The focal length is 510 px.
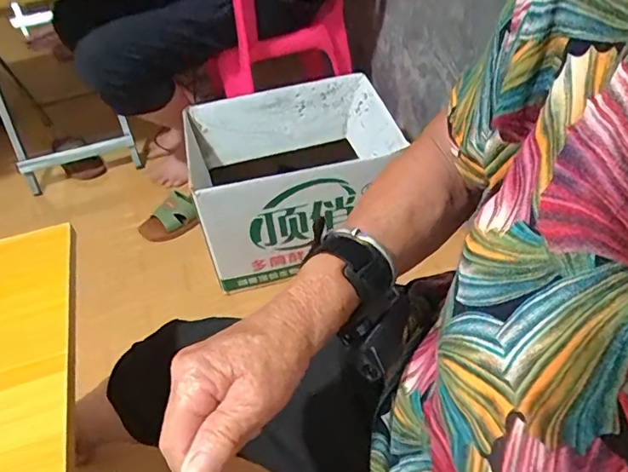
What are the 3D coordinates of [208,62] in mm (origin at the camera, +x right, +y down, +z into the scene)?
(-246, -405, 1192)

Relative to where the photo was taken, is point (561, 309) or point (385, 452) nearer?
point (561, 309)

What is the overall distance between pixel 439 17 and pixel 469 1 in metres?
0.127

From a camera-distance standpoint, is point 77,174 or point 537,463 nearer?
point 537,463

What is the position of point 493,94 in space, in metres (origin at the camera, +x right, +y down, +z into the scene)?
(0.105, -0.083, 0.297)

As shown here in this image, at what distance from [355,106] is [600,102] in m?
0.821

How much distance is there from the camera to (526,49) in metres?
0.254

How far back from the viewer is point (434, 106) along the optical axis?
1.027 m

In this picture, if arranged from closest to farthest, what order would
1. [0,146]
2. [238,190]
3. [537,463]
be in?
[537,463] < [238,190] < [0,146]

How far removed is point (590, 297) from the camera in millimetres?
210

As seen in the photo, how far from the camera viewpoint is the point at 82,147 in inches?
47.29

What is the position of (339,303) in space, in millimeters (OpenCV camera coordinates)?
(16, 43, 321)

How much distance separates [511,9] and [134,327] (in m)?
0.912

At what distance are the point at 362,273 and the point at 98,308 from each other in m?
0.781

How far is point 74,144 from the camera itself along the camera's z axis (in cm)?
119.1

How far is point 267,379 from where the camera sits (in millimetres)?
282

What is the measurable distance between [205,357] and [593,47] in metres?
0.243

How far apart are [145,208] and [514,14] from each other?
1.028m

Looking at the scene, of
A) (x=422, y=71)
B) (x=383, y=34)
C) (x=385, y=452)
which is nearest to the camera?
(x=385, y=452)

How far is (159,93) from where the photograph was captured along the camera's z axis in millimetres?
1040

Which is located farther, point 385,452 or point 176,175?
point 176,175

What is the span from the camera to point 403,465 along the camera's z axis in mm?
331

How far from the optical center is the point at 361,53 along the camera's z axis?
1.161 meters
